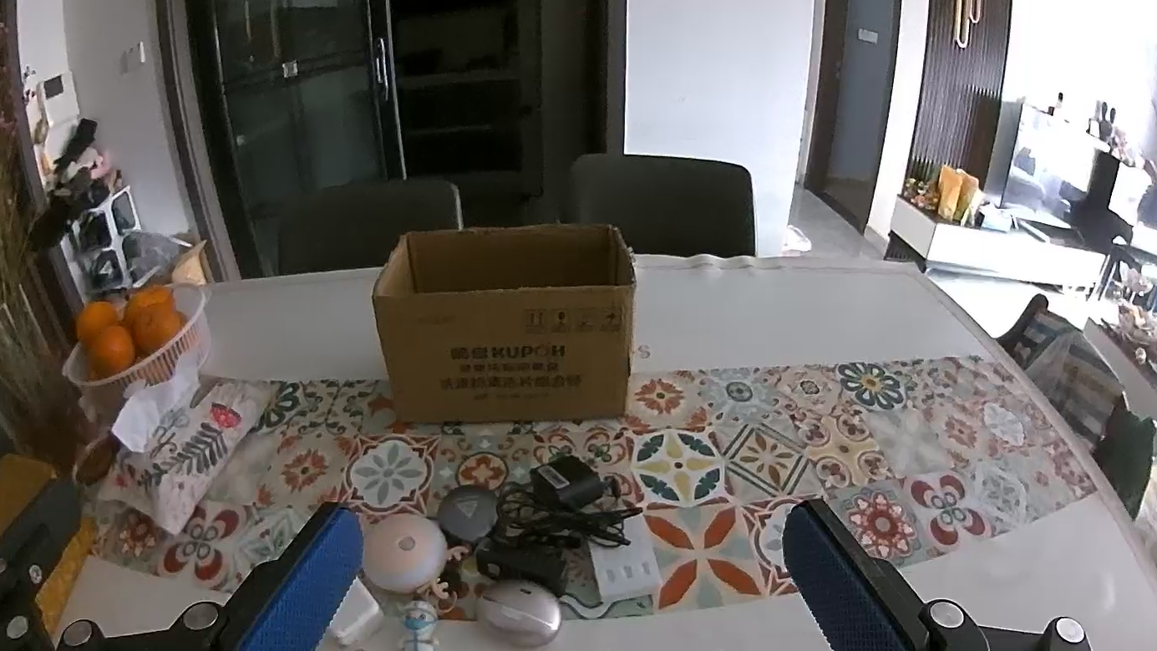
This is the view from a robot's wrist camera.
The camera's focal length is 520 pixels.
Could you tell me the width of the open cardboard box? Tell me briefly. The open cardboard box is roughly 22.4cm across.
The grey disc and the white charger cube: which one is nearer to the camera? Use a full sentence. Of the grey disc and the white charger cube, the shallower in depth is the white charger cube.
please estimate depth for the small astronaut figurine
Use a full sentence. Measured from the camera, the small astronaut figurine is 31.9cm away.
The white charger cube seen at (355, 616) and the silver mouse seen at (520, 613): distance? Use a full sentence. The direct distance between the white charger cube and the silver mouse works out to 12.1cm.
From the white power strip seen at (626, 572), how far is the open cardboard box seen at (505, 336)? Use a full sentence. The direct distance between the white power strip and the open cardboard box works out to 21.9cm.
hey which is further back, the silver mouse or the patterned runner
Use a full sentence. Between the patterned runner and the silver mouse, the one that lies farther from the camera is the patterned runner.
